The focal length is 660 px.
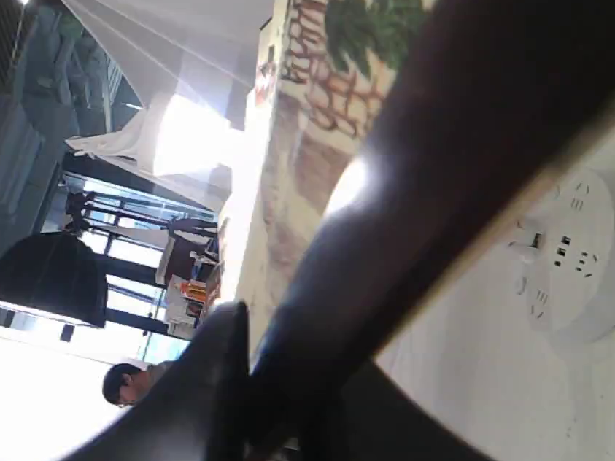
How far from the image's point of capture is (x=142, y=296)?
4.52 m

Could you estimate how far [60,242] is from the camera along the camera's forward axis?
3973 millimetres

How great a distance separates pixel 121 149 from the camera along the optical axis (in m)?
2.84

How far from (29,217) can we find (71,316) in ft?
6.06

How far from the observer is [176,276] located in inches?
137.96

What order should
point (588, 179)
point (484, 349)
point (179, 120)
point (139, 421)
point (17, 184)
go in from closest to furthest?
point (139, 421) → point (179, 120) → point (588, 179) → point (484, 349) → point (17, 184)

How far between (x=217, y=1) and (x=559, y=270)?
1.50m

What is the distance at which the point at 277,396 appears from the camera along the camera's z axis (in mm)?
92

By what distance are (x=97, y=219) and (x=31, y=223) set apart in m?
1.37

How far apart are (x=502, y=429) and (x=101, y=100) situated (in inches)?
219.25

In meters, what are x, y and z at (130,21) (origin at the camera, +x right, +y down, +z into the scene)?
(-0.558, -0.661, 2.027)

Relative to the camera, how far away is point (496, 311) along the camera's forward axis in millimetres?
683

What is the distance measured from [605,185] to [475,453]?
495mm

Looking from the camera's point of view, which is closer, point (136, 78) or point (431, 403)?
point (431, 403)

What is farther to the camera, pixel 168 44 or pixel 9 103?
pixel 9 103

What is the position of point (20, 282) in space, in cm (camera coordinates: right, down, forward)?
(-167.0, 30.3, 378.0)

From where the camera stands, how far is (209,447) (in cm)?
7.0

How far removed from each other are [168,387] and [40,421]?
4.25 metres

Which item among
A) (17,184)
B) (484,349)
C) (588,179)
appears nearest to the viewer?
(588,179)

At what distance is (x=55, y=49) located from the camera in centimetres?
560.2

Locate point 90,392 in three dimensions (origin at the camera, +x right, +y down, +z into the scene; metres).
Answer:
(-1.328, 0.984, 4.032)

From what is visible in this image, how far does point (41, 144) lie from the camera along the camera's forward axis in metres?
5.46

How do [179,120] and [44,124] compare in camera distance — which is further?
[44,124]
